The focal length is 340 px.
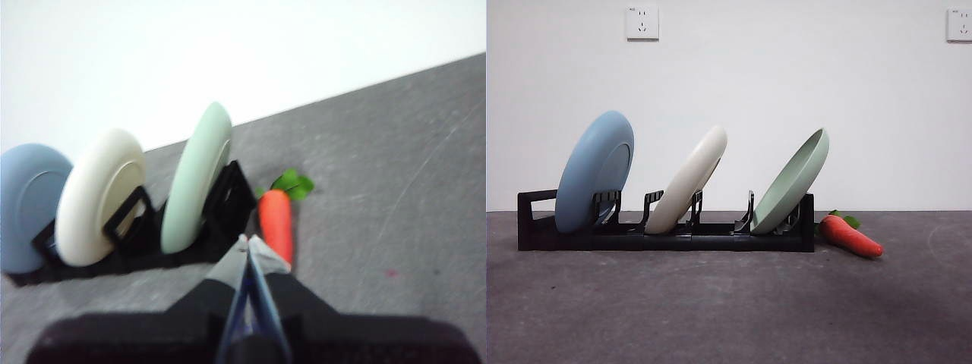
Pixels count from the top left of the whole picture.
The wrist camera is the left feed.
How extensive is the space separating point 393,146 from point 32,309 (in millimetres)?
561

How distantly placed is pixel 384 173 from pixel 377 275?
0.171 metres

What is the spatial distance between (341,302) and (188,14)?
0.630 meters

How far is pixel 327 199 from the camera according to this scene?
447 mm

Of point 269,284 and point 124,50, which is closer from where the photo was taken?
point 269,284

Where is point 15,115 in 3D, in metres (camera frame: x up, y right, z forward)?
(0.173, -0.610, 0.897)

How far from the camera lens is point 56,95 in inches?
33.42

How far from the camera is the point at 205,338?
53mm

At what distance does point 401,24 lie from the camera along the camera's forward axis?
0.641 metres

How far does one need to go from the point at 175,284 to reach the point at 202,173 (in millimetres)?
152

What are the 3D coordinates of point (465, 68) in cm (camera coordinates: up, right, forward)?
(20.3, 39.1, 62.0)

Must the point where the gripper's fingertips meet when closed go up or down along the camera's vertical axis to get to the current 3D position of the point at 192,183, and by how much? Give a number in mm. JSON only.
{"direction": "up", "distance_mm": 24}

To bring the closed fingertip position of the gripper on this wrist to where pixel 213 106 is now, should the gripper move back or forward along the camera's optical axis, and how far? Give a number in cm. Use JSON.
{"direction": "forward", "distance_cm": 22.3}

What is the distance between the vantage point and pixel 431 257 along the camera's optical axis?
0.314m

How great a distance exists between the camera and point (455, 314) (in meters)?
0.264

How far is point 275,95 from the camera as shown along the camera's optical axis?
0.757m

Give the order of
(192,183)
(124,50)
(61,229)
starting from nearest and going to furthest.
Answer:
(192,183) < (61,229) < (124,50)

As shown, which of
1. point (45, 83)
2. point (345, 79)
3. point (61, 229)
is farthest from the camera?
point (45, 83)

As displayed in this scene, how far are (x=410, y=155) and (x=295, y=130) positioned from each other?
252mm

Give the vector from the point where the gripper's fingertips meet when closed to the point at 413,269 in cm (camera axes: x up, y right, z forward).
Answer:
(-5.5, 14.9, 17.8)

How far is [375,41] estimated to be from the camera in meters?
0.665

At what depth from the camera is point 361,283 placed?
1.049 ft

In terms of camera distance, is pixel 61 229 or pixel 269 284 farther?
pixel 61 229

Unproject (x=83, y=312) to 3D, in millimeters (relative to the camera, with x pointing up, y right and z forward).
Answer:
(-167, -209, 434)

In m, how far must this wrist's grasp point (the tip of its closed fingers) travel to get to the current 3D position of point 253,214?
0.345

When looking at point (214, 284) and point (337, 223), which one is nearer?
point (214, 284)

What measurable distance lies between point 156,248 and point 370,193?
0.286 meters
